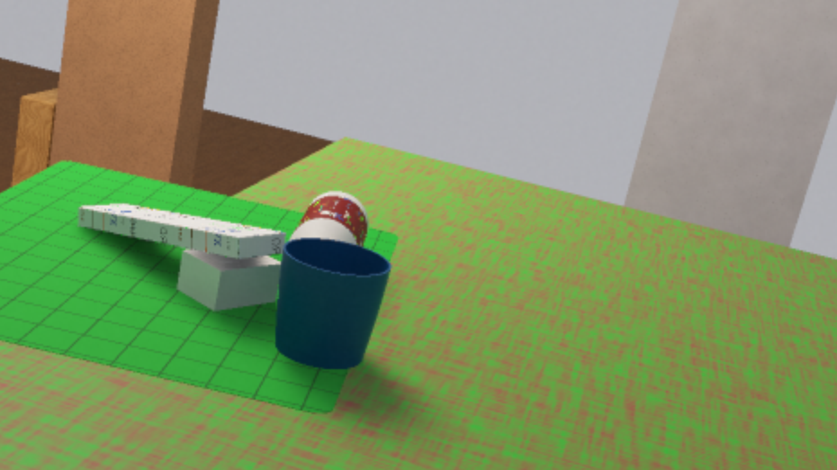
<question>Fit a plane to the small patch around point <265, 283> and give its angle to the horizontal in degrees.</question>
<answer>90</answer>
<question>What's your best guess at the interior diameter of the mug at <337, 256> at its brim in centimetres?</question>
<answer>7.4</answer>
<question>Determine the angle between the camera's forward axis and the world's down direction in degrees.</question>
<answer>74</answer>
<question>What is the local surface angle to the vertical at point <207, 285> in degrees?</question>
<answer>0</answer>
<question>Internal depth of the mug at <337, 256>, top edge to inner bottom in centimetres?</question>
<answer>6.4</answer>
